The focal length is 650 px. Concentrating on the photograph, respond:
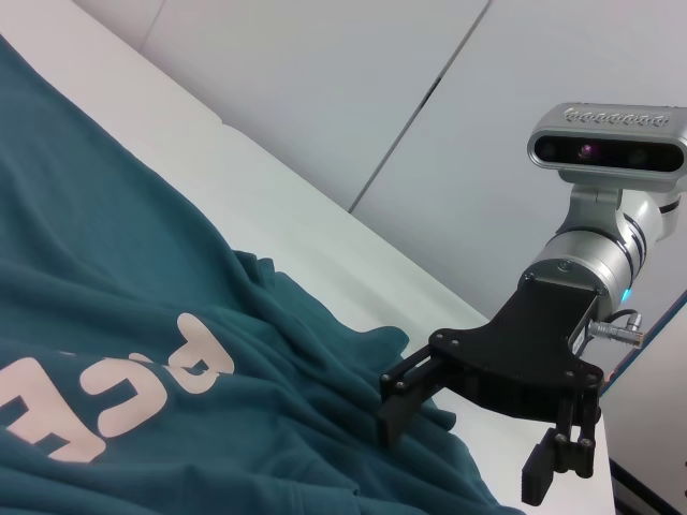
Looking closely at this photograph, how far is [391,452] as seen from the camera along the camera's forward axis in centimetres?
37.6

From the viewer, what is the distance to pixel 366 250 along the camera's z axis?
29.35 inches

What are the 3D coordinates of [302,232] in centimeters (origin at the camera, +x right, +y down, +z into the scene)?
(-3.5, -3.1, 66.5)

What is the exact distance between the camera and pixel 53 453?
251 mm

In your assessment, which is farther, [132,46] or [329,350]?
[132,46]

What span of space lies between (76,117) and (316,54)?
386mm

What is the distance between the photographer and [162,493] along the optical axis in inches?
10.36

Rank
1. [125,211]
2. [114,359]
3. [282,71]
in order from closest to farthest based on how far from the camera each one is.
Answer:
[114,359], [125,211], [282,71]

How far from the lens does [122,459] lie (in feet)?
0.886

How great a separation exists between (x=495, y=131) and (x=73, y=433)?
0.656m

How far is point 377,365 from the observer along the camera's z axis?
0.469m

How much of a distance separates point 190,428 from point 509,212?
59.8 cm

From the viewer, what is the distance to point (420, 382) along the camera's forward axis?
1.044ft

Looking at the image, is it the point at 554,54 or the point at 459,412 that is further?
the point at 554,54

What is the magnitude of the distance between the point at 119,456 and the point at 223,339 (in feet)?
0.358

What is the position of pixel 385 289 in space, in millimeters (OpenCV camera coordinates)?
(51, 28, 670)

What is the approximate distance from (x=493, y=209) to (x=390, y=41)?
24.7 centimetres

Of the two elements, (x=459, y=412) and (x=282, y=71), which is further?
(x=282, y=71)

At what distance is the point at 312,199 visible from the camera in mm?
797

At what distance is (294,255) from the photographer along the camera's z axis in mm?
595

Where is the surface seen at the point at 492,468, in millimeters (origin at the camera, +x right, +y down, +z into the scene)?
(109, 145, 462)

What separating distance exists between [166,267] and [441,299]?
16.05 inches

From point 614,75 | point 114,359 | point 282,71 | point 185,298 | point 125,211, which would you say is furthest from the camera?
point 282,71
